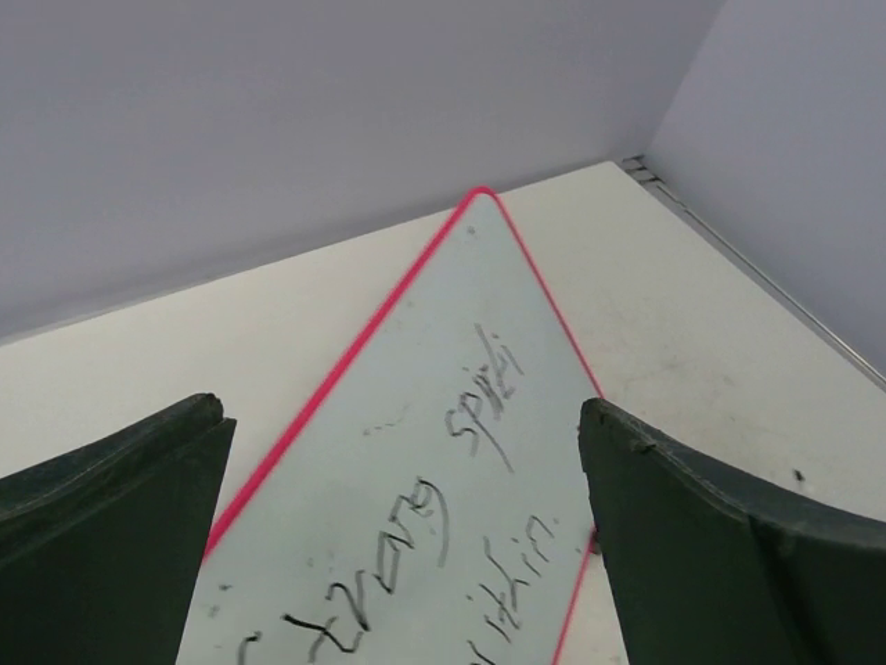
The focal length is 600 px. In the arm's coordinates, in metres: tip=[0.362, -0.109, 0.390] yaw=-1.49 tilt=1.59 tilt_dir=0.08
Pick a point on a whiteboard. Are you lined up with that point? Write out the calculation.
Whiteboard: at (396, 554)
Going straight down, the gripper lands at: (337, 633)
Gap right in the image ≈ 0.030 m
Gap up in the image ≈ 0.046 m
Image right, in the arm's axes = (cos(yaw), sin(yaw)) = (cos(-1.49), sin(-1.49)) = (0.081, -0.997)
Image up, in the arm's axes = (-sin(yaw), cos(yaw)) = (0.997, 0.081)
Move = gap right × image right + gap up × image up = 0.030 × (0.081, -0.997) + 0.046 × (0.997, 0.081) = (0.048, -0.026) m
Goal = tip + move = (0.362, -0.109) + (0.048, -0.026) = (0.410, -0.135) m
Distance to move = √(0.048² + (-0.026)²) = 0.055 m
Lined up (within 0.02 m)? 0.055 ≥ 0.02, so no
